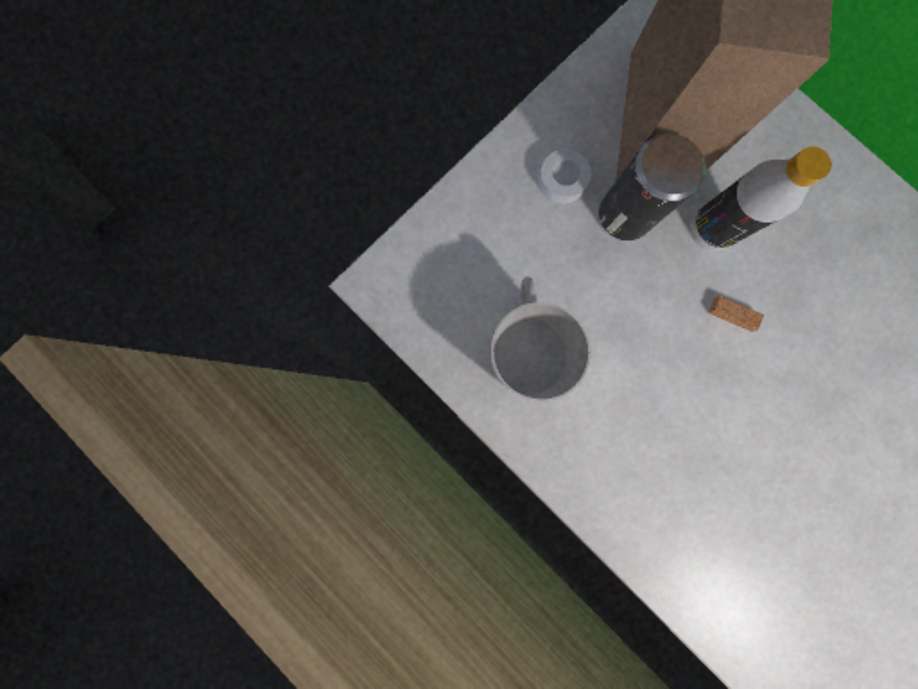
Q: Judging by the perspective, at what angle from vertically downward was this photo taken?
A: 6 deg
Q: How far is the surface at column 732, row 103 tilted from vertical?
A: 0 deg
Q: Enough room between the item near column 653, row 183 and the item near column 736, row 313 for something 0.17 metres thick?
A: no
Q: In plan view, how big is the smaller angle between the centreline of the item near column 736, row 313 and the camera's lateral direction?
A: 24 deg
